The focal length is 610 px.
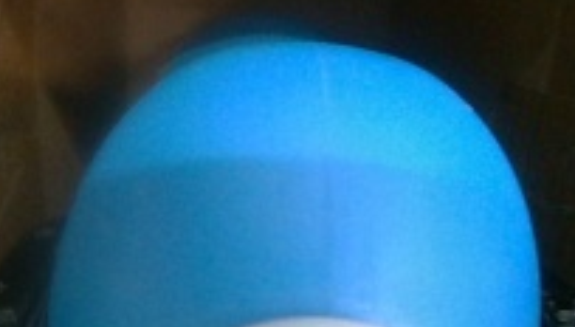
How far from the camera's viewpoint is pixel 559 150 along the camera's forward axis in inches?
4.20

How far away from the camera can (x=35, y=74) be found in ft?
0.384

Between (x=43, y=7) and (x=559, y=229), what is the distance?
0.101 meters

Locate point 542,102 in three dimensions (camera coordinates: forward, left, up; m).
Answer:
(0.115, -0.043, 0.010)

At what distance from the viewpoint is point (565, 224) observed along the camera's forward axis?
0.091 meters

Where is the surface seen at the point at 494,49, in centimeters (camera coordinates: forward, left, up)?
(13.4, -4.1, 2.3)

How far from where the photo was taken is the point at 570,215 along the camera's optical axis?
0.090m

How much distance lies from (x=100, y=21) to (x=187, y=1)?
1.74 inches

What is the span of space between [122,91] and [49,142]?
80 millimetres

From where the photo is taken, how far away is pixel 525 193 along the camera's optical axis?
0.388 ft

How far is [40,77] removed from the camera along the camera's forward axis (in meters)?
0.120

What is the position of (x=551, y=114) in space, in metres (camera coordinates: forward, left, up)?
(0.112, -0.044, 0.008)

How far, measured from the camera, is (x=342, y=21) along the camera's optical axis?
211mm

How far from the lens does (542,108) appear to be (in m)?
0.114

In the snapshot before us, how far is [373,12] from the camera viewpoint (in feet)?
0.693

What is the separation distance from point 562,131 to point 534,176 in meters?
0.013
